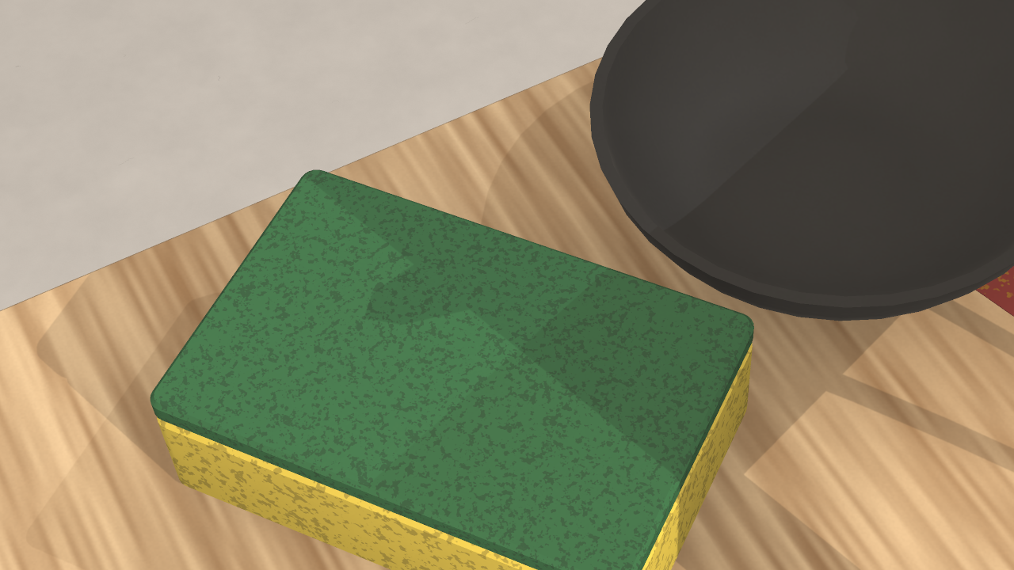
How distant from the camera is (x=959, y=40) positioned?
461 millimetres

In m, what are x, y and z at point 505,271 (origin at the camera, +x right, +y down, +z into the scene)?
(0.000, -0.003, 0.406)

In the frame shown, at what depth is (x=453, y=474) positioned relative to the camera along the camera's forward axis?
37.5 centimetres

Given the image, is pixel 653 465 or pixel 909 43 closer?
pixel 653 465

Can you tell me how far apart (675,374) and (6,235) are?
4.266 ft

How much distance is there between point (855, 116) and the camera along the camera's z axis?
46.6 cm

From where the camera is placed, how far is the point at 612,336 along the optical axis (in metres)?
0.39

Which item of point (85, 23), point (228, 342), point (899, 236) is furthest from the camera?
point (85, 23)

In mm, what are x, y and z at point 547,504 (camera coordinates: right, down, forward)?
(8, 44, 370)

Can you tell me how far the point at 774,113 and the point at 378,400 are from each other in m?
0.14

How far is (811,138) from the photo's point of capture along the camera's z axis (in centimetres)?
46.3

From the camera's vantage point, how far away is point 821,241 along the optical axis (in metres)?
0.44

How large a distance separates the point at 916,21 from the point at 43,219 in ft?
4.09

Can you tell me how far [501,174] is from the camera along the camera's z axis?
46.7cm

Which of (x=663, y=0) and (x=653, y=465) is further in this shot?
(x=663, y=0)

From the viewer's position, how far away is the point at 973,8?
45.7cm

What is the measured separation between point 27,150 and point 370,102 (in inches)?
12.08
